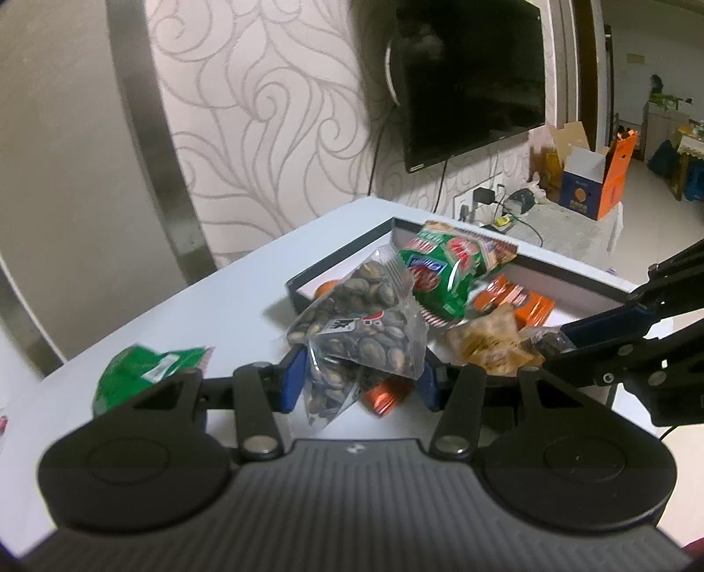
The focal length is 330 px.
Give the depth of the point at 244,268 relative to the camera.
43.8 cm from the camera.

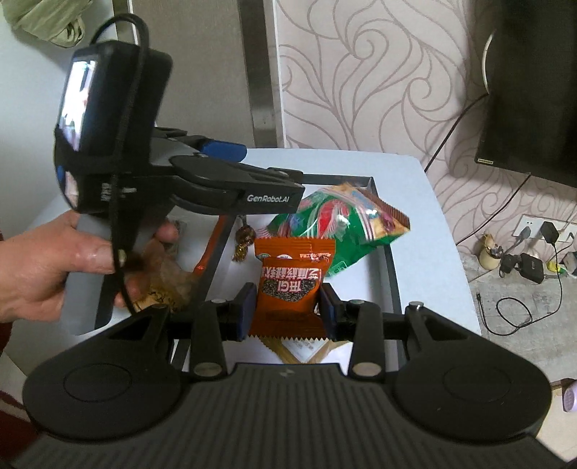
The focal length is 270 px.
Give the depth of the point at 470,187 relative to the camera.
58.6 cm from the camera.

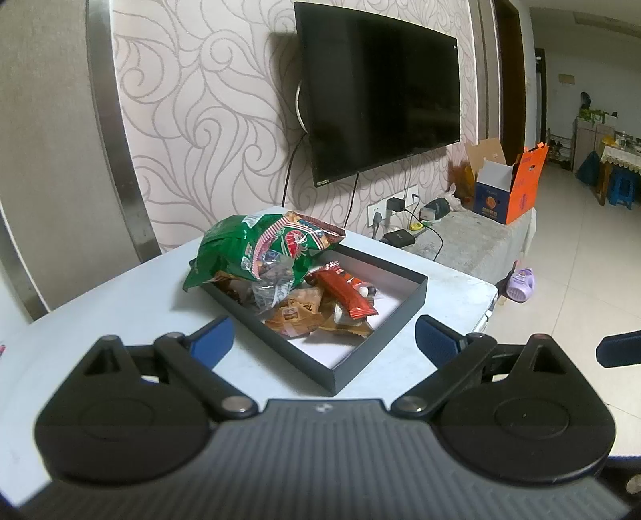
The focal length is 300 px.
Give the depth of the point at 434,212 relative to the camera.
132.2 cm from the camera.

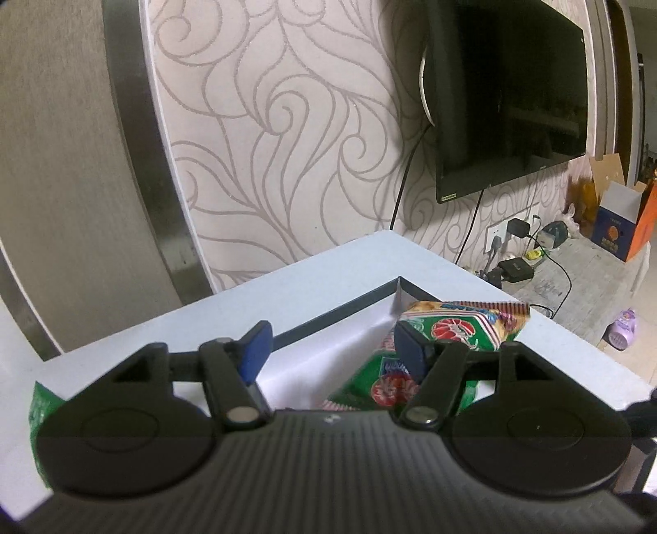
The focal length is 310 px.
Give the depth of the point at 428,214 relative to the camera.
67.6 cm from the camera.

